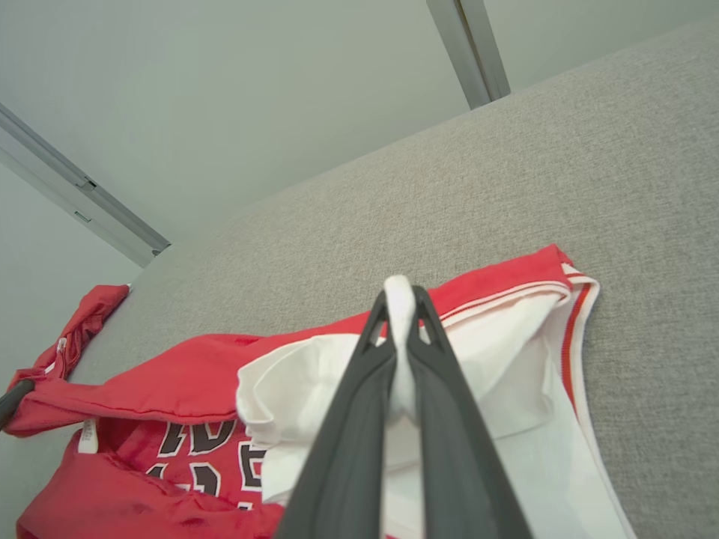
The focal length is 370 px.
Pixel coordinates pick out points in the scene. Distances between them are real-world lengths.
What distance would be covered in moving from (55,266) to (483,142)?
0.991m

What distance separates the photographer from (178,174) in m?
0.944

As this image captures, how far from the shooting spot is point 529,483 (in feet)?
0.419

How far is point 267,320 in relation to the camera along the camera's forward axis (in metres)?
0.300

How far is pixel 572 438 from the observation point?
13.0 cm

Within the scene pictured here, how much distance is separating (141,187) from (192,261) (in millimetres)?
648

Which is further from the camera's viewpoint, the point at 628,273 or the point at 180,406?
the point at 180,406

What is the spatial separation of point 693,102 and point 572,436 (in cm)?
21.9

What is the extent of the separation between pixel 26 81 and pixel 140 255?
460 mm

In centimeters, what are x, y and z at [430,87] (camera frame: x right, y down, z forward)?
(12.6, -32.0, 63.9)

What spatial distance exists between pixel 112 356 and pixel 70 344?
129 millimetres

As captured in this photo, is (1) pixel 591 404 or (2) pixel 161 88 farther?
(2) pixel 161 88

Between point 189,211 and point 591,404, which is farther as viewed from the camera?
point 189,211

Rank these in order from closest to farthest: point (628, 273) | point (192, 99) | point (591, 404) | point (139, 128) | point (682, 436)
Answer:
point (682, 436) → point (591, 404) → point (628, 273) → point (192, 99) → point (139, 128)

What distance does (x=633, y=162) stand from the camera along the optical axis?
199 mm

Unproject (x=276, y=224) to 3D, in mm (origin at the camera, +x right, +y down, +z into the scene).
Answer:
(-92, -51, 428)

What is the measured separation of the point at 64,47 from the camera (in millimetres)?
759

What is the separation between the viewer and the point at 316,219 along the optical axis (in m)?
0.372

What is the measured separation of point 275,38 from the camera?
2.117 ft

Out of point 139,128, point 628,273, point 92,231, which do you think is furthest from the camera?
point 92,231

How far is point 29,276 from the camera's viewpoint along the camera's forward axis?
838mm

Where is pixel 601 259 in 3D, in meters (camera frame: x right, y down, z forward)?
(0.119, -0.005, 0.172)

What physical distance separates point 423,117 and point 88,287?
2.864 feet
